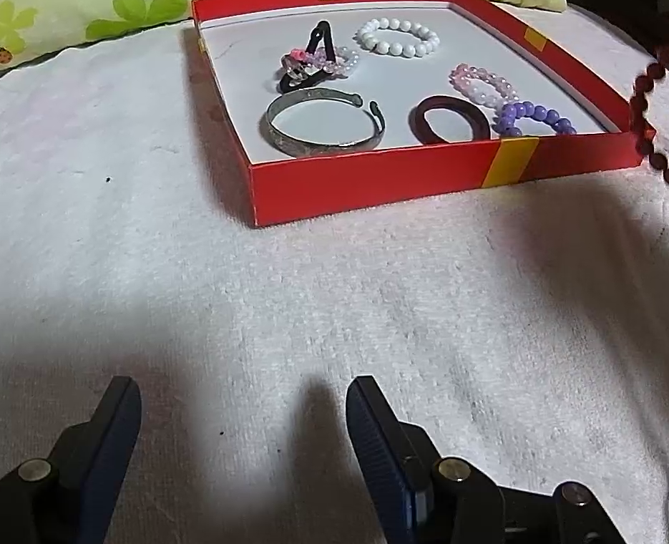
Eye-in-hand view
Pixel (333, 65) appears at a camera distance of 0.253 m.
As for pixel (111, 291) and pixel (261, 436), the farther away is pixel (111, 291).
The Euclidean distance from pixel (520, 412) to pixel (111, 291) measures 0.164 m.
